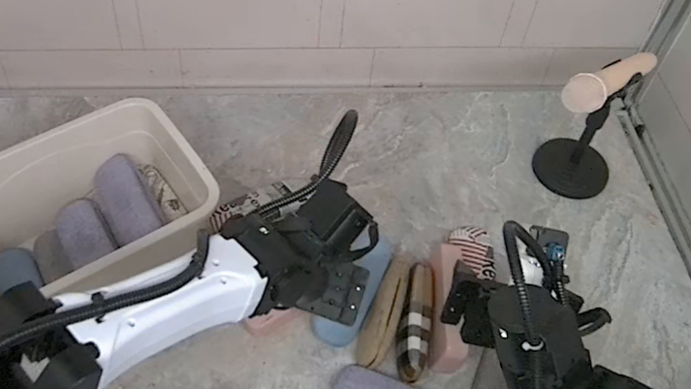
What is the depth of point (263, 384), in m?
0.899
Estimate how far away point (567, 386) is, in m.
0.598
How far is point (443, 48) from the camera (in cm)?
120.9
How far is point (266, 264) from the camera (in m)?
0.605
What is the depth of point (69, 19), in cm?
115.2
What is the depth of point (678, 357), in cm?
92.1
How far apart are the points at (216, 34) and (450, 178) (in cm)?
44.3
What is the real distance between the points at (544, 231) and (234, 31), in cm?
64.0
